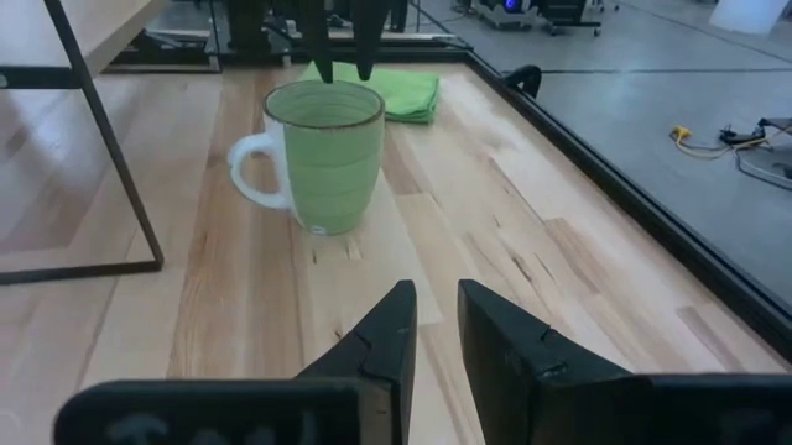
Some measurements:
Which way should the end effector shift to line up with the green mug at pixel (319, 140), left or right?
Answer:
Left
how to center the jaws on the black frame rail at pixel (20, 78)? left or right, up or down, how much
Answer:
19.7 centimeters to the left and 5.4 centimeters up
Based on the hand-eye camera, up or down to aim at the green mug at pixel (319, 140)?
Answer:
Up
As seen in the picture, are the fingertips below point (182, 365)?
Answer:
No
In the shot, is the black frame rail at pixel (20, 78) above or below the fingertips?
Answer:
Above
